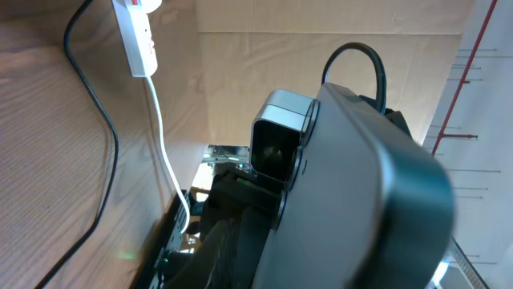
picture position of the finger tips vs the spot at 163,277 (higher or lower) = higher
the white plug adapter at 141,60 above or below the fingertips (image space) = above
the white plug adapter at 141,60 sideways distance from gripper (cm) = left by 19.1
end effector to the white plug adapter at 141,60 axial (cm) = 36.7
